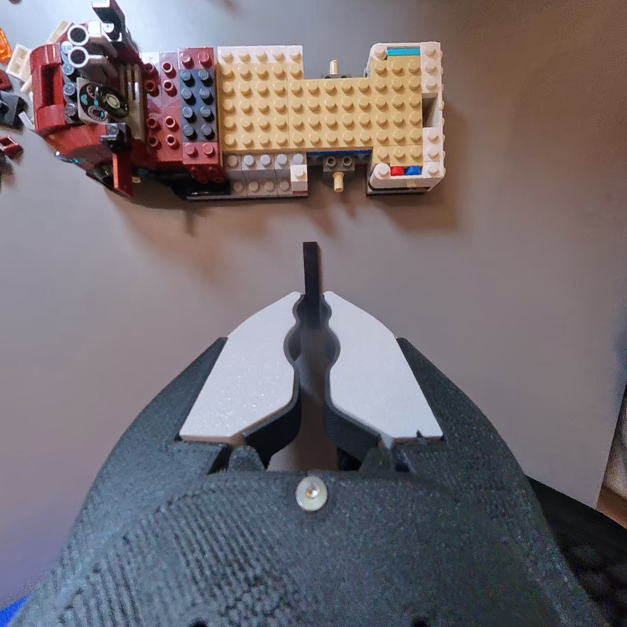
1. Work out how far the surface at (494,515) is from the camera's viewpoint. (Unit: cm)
5.0 centimeters
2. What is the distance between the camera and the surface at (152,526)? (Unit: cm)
4.5 centimeters
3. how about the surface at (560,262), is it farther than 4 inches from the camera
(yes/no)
yes
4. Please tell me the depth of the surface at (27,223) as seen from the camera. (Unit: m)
0.143 meters
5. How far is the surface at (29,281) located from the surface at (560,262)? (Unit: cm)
29.5 centimeters
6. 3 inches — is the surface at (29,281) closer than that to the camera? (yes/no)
no
